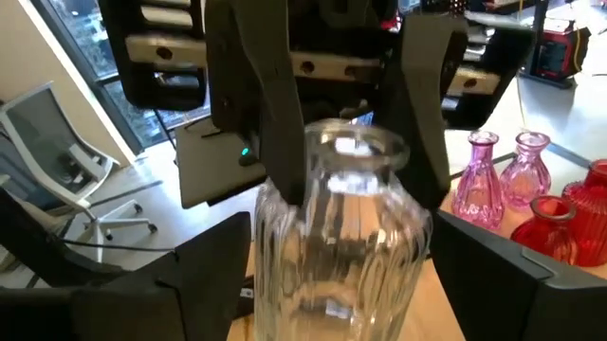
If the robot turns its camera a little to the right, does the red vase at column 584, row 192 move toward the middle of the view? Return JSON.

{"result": "yes"}

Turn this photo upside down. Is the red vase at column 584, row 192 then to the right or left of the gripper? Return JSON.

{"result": "left"}

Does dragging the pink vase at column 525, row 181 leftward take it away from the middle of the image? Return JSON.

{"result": "no"}

